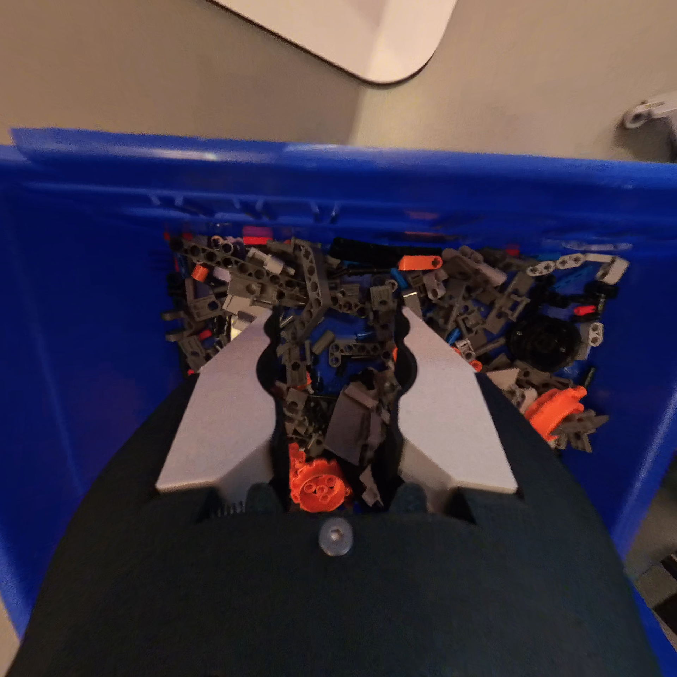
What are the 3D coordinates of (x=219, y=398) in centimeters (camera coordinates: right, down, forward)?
(-3.4, 1.7, 8.2)

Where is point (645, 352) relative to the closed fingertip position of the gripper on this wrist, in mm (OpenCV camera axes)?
(170, 23, 5)

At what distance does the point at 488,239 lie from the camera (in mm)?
132

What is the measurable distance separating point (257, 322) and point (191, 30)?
0.464ft

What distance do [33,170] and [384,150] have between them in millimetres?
84

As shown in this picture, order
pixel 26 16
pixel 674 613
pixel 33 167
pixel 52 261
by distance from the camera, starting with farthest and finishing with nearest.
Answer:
pixel 674 613 → pixel 26 16 → pixel 52 261 → pixel 33 167

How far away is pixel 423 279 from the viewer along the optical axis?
6.30 inches

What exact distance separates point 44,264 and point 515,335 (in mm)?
218

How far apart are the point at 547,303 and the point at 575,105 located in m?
0.104

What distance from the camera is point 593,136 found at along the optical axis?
155mm

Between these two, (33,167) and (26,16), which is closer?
(33,167)

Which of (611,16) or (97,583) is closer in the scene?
(97,583)

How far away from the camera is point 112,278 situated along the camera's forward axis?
119 mm

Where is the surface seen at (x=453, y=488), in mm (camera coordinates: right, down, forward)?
(25, 32, 61)

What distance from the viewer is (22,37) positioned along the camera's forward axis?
0.421ft

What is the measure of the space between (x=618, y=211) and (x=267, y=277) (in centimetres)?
13.4

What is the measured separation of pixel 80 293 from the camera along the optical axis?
10.5 cm

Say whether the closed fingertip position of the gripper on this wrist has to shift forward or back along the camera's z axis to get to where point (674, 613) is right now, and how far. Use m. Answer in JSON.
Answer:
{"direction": "forward", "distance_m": 1.361}

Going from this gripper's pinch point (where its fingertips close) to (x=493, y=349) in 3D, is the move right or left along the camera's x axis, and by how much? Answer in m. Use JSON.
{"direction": "right", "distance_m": 0.100}

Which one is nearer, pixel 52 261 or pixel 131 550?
pixel 131 550

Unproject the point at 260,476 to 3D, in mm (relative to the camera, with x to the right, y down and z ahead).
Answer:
(-19, 34, 70)

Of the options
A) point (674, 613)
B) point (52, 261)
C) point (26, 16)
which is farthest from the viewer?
point (674, 613)

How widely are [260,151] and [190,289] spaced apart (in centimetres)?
11.9

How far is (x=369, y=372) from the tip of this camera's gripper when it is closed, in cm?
4.9

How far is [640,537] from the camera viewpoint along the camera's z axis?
22.0 cm

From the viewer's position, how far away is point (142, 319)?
137 millimetres

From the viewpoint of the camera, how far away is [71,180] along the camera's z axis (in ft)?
0.245
